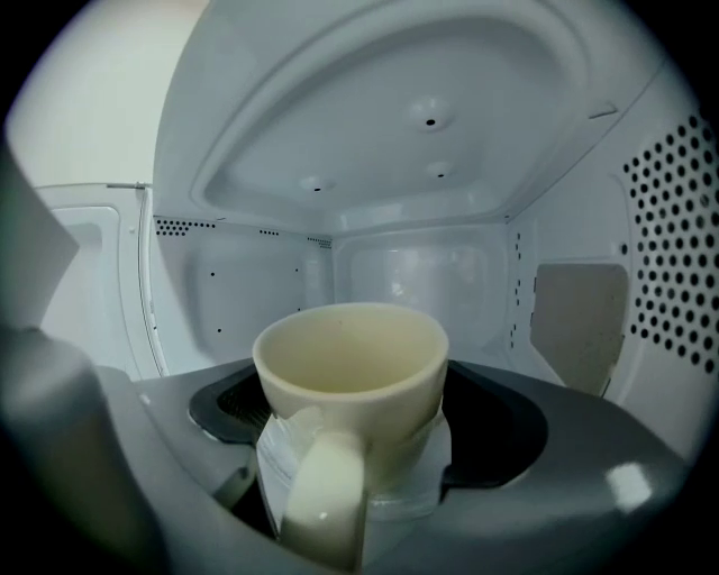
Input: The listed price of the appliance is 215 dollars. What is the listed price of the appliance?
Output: The listed price of the appliance is 215 dollars.
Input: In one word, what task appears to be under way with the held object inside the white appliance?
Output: Microwaving
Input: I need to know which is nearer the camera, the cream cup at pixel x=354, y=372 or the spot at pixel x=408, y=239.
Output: The cream cup at pixel x=354, y=372.
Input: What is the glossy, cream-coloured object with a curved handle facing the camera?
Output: A mug
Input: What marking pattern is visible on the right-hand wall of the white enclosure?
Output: The wall has rows of small, dark, round perforations.
